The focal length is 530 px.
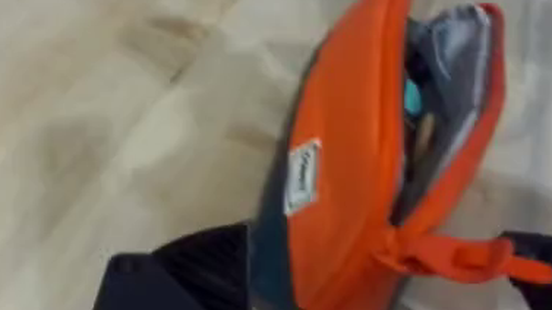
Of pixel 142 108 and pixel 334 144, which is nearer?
pixel 334 144

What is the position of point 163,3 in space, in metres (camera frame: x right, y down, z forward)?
(-0.079, -0.106, 0.381)

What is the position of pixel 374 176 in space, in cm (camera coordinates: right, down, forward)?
(3.8, 0.8, 20.9)

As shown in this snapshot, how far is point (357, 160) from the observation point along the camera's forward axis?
0.724 ft

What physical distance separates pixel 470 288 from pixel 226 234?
17.9 cm

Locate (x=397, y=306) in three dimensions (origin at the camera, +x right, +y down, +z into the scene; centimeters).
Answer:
(6.4, 8.0, 27.8)

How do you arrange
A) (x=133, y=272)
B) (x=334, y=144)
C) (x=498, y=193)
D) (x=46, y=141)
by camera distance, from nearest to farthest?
1. (x=133, y=272)
2. (x=334, y=144)
3. (x=46, y=141)
4. (x=498, y=193)

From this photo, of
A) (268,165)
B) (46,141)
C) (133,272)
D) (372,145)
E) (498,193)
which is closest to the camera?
(133,272)

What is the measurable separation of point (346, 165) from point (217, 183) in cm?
9.4

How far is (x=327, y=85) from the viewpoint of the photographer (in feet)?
0.811

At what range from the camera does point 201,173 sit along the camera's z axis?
0.298 meters

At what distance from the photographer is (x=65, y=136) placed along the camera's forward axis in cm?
29.0

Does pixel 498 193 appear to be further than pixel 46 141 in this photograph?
Yes

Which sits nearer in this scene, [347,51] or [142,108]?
[347,51]

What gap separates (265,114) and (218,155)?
4.8cm

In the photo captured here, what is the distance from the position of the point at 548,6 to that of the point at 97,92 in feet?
1.392

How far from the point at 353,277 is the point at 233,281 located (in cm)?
6.5

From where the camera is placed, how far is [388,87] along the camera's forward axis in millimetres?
235

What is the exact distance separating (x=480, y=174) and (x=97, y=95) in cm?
24.8

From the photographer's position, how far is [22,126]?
28.7 centimetres

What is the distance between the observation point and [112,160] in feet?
0.946

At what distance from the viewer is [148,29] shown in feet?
1.181

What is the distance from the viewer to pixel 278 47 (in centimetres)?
38.3
